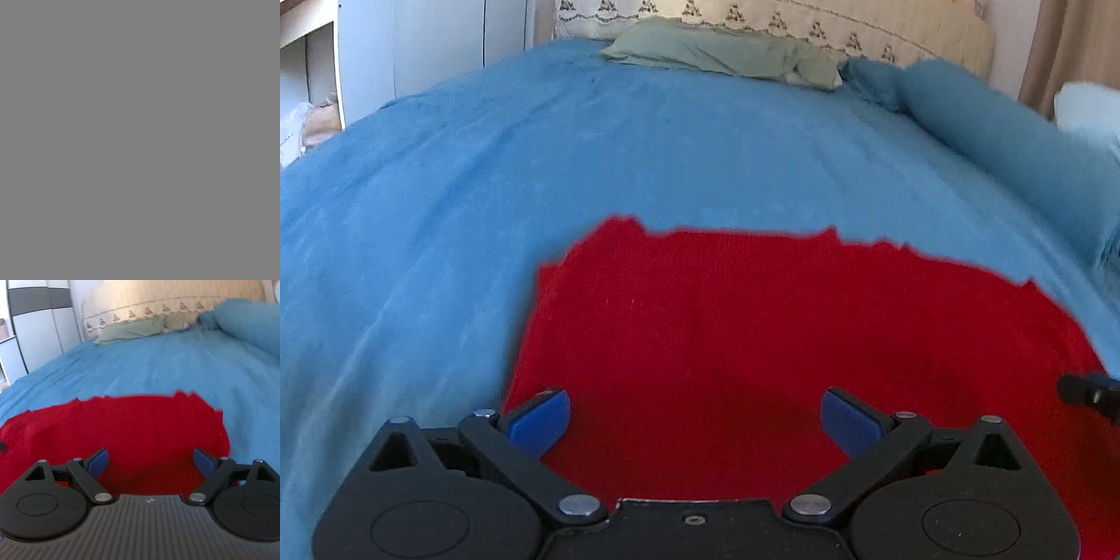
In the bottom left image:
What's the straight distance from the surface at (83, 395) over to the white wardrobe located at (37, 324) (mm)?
1287 mm.

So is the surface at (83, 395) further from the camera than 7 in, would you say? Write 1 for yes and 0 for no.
1

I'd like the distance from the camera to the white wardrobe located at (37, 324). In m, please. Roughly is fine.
0.99 m.

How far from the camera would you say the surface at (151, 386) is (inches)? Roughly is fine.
11 in.

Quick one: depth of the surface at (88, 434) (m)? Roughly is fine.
0.16 m.

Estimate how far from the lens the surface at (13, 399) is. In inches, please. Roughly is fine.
17 in.

